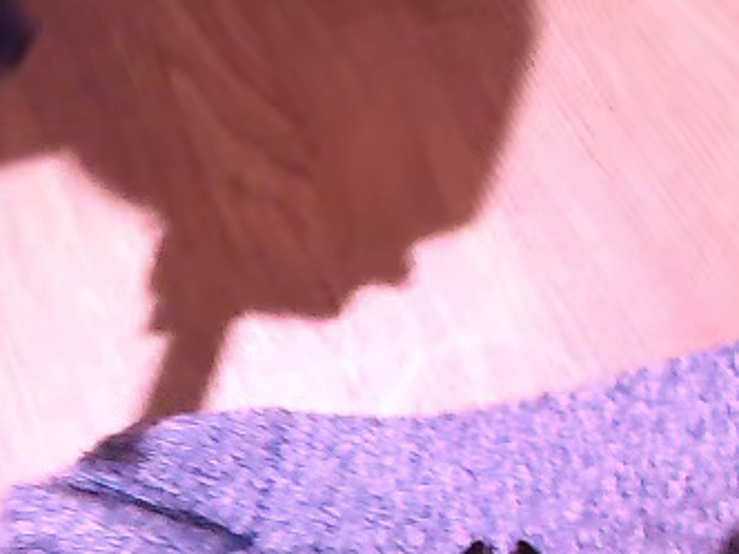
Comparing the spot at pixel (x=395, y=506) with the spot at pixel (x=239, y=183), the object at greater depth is the spot at pixel (x=239, y=183).
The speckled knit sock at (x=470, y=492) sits 263mm from the camera.
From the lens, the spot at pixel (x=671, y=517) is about 244mm away.
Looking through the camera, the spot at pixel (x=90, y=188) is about 322mm away.
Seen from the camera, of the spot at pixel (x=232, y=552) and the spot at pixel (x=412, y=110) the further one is the spot at pixel (x=412, y=110).
